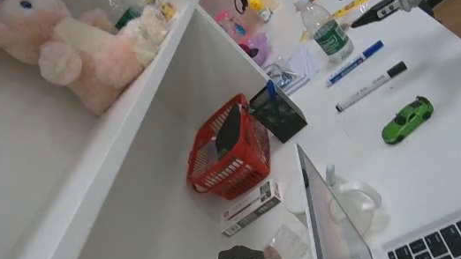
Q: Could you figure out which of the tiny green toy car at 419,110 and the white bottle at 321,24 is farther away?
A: The white bottle
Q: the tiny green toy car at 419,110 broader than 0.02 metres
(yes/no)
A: Yes
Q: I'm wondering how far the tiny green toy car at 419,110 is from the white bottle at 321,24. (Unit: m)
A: ~0.357 metres
